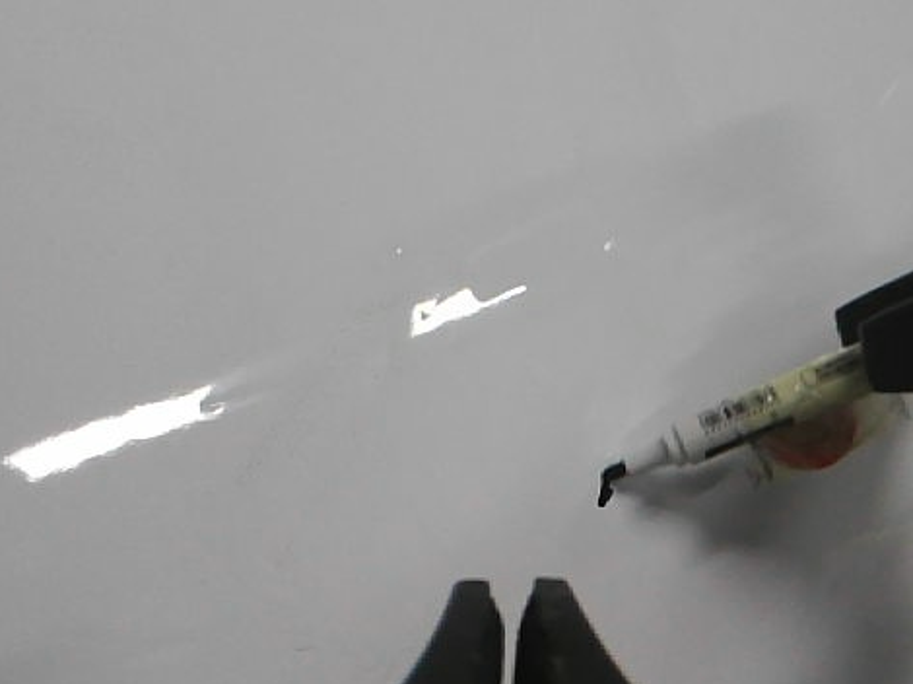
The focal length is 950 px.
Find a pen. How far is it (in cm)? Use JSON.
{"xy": [832, 377], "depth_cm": 28.1}
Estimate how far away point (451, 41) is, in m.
0.267
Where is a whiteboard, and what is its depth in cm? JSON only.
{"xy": [206, 187], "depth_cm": 22.1}
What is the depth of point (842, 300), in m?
0.359
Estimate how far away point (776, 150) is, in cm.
34.9
